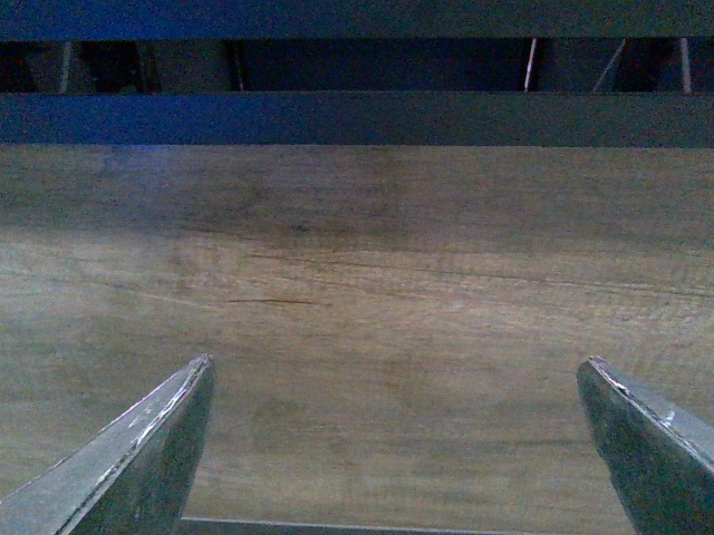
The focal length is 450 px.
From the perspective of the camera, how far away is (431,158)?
0.833 feet

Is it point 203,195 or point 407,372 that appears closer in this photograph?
point 203,195

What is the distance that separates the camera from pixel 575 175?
0.252 meters

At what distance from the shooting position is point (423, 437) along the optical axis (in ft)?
1.207

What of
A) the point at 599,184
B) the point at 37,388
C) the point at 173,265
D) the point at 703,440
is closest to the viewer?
the point at 703,440

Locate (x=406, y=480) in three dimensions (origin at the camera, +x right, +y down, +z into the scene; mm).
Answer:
(45, 189, 401)

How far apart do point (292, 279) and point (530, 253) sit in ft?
0.504

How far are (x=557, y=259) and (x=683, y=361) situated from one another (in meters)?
0.134

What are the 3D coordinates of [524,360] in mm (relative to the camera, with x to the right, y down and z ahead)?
(121, 64, 320)

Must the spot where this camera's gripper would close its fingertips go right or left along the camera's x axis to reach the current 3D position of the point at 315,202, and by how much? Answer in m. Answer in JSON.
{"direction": "left", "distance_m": 0.033}

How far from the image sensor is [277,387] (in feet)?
1.151

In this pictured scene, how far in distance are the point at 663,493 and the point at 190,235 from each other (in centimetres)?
27.4

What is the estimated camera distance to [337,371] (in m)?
0.337

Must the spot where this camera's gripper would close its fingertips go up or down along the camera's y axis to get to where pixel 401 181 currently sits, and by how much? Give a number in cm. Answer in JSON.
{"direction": "up", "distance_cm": 7.6}

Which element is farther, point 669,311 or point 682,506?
point 669,311

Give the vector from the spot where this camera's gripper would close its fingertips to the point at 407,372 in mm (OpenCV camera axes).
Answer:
(30, 53, 232)

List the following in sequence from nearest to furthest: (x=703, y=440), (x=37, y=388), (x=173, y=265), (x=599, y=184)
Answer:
(x=703, y=440)
(x=599, y=184)
(x=173, y=265)
(x=37, y=388)

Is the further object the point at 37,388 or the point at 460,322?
the point at 37,388

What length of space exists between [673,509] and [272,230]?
0.243m

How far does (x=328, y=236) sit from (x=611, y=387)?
0.210 m

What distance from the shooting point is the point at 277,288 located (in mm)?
303

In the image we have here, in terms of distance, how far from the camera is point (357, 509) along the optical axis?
1.403ft

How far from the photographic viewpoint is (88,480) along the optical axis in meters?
0.063

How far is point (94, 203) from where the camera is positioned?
0.283 meters

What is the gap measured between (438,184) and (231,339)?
18.7cm

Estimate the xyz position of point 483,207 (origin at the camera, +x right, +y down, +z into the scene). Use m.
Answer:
(0.076, -0.039, 0.264)

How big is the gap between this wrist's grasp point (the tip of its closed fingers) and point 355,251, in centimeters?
18.8
